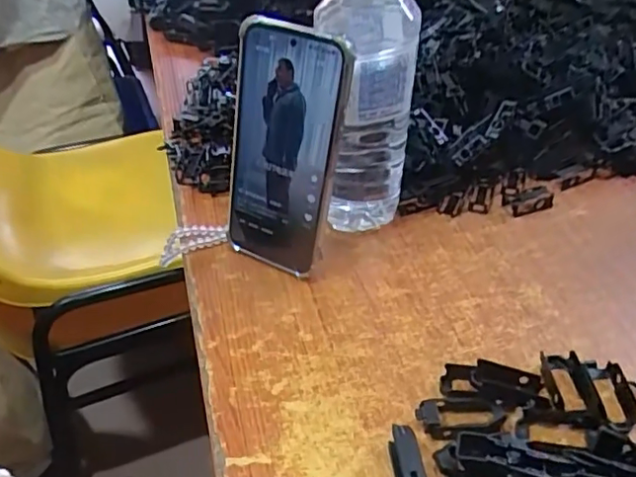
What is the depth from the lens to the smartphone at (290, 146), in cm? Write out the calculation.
Edge pixels: (300, 25), (257, 260)
Actual span across the view ≈ 17.1 cm
Span in pixels = sqrt((300 - 257)^2 + (260 - 25)^2) = 239 px
Focal length ≈ 580 px
Depth = focal length * actual span / span in pixels = 580 * 17.1 / 239 = 41.5 cm
